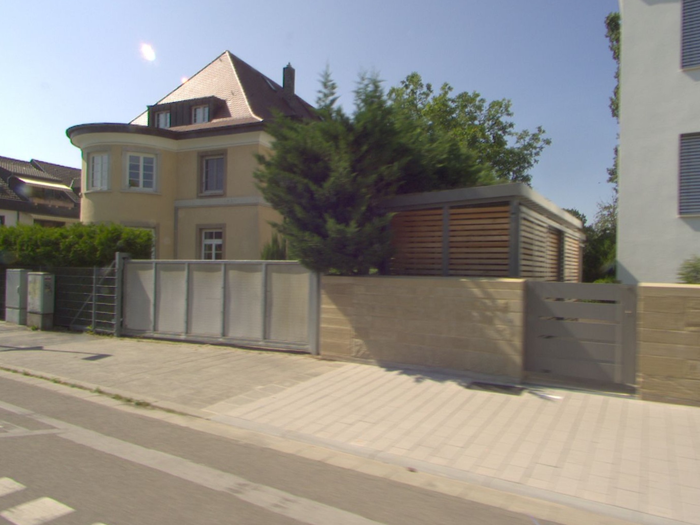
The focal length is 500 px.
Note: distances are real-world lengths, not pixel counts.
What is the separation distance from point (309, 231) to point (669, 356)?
5.18m

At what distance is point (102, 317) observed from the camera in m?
12.3

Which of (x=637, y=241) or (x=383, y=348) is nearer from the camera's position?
(x=383, y=348)

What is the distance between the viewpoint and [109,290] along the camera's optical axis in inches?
480

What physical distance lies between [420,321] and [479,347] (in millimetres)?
911

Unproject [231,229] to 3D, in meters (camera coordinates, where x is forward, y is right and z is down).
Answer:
(21.33, -5.10, -1.36)

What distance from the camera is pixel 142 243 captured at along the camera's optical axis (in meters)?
11.8

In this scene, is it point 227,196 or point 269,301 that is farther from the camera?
point 227,196

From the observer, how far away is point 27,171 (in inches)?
1637

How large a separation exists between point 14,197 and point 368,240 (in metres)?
40.6

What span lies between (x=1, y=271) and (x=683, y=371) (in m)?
16.5

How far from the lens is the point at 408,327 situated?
24.5ft

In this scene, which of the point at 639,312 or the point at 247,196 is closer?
the point at 639,312

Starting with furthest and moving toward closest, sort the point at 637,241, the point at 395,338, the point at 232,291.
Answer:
the point at 637,241 > the point at 232,291 > the point at 395,338

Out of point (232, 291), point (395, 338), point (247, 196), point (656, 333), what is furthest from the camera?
point (247, 196)

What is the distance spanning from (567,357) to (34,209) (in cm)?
4359

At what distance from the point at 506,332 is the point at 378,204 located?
109 inches

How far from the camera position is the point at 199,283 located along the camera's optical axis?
10259 millimetres

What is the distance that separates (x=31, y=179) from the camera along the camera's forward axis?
1588 inches

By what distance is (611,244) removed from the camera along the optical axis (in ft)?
103

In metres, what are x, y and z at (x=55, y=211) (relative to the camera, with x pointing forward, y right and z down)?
(41.01, -24.56, -4.08)

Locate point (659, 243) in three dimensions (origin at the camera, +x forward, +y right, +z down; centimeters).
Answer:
(1100, 665, -39)

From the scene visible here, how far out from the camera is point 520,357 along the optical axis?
21.8 feet
